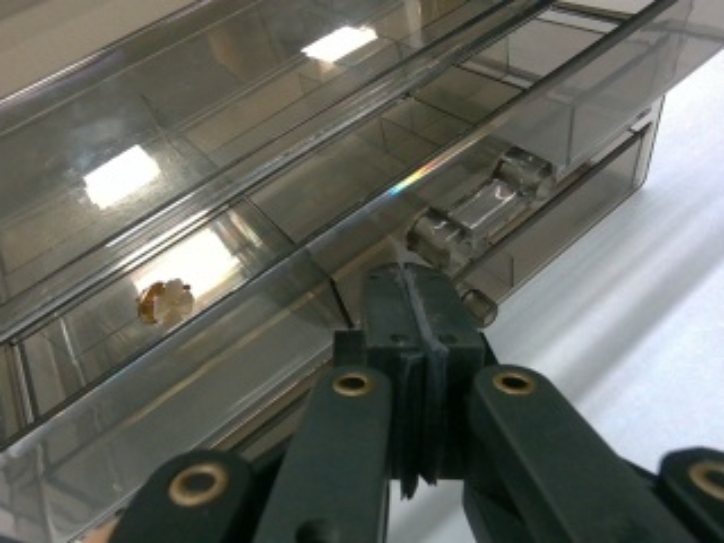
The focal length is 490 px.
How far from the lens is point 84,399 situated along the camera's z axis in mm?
80

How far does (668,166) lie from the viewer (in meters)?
0.22

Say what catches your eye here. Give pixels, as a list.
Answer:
- clear bar handle (483, 209)

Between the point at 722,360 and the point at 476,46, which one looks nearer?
the point at 476,46

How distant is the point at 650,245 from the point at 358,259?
149 millimetres

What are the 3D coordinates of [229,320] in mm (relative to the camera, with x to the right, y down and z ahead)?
(-24, 9, 89)

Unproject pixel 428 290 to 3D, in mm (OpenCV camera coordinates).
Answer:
(12, 4, 91)

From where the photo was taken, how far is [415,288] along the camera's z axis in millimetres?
92

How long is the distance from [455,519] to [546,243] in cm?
10.4

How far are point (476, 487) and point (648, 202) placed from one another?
0.603 feet

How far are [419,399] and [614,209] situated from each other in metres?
0.17

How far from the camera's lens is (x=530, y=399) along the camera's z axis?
6.5cm

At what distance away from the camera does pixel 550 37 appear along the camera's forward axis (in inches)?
7.46

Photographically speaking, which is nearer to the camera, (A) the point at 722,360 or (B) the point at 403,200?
(B) the point at 403,200

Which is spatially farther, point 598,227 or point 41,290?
point 598,227

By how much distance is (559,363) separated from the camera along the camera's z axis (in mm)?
171

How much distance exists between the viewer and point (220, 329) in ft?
0.29

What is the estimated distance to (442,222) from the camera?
10.8 centimetres
